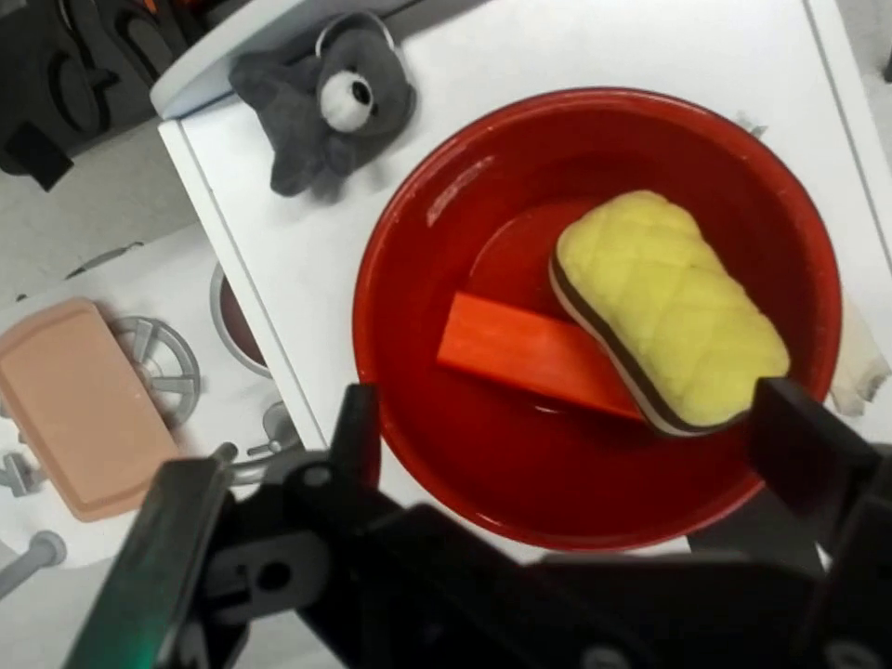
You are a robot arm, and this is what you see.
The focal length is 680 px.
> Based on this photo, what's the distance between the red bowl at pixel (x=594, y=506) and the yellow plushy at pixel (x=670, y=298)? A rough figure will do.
about 83 mm
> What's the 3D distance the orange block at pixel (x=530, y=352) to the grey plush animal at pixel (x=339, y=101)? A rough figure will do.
about 115 mm
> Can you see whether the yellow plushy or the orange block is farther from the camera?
the orange block
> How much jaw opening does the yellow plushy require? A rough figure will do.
about 48 mm
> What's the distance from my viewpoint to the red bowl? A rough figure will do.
about 252 mm
